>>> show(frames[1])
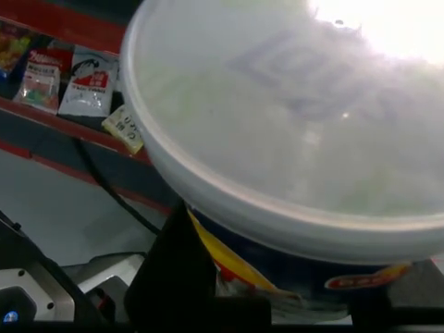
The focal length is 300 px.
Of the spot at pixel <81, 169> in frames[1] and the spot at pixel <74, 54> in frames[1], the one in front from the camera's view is the spot at pixel <74, 54> in frames[1].
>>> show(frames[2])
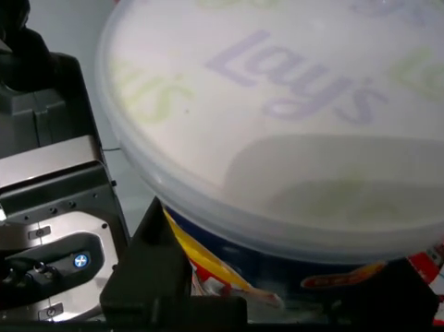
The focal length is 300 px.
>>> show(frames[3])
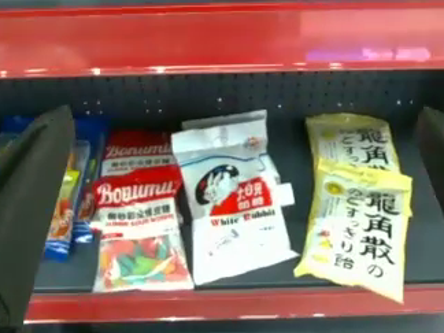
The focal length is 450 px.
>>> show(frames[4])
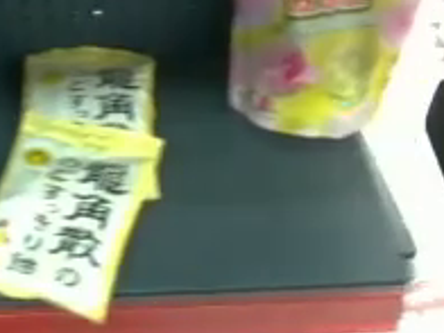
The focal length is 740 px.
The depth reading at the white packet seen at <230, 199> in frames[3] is 62 centimeters.
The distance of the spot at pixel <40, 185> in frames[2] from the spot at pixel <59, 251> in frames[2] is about 10 centimeters.
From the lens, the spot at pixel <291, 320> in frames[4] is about 67 centimeters away.
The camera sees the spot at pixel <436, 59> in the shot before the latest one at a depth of 27 centimeters.
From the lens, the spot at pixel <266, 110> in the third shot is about 74 centimeters away.
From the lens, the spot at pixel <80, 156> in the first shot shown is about 122 centimeters away.
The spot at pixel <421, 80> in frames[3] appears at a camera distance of 70 centimeters.
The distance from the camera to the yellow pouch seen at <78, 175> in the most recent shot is 66 centimeters.
